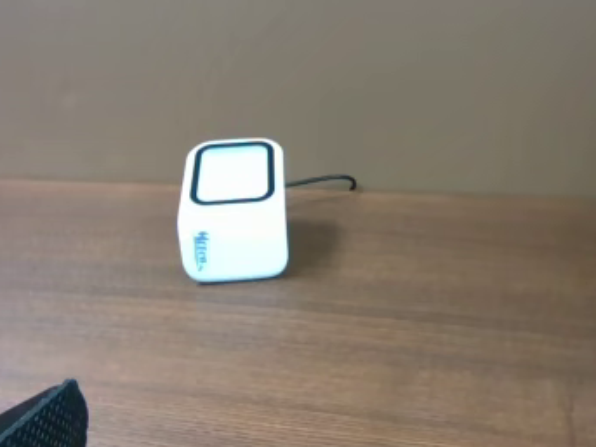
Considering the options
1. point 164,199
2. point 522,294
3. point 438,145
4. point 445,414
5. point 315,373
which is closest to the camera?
point 445,414

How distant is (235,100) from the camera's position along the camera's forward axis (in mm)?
633

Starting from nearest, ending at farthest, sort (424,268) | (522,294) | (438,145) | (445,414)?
(445,414)
(522,294)
(424,268)
(438,145)

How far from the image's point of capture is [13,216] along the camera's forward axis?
655 mm

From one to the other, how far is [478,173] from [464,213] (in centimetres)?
5.6

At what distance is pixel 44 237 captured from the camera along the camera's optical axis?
604 millimetres

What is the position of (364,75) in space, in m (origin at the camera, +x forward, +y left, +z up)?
(0.581, -0.070, 0.154)

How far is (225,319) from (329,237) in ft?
0.488

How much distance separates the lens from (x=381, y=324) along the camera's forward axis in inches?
16.62

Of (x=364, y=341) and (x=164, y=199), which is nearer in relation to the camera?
(x=364, y=341)

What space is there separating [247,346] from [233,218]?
0.112 meters

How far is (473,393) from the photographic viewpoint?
34.9 centimetres

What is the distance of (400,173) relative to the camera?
2.039 ft

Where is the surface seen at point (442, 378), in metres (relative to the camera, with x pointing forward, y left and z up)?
(0.364, -0.095, -0.101)

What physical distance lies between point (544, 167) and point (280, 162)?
0.283 metres

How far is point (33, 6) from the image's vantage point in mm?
644

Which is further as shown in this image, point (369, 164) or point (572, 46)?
point (369, 164)

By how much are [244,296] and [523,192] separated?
328mm

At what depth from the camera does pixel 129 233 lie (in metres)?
0.591

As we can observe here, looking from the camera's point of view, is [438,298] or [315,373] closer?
[315,373]

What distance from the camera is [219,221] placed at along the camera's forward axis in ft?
1.553

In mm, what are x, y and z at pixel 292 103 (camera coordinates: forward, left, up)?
(617, 4, 131)
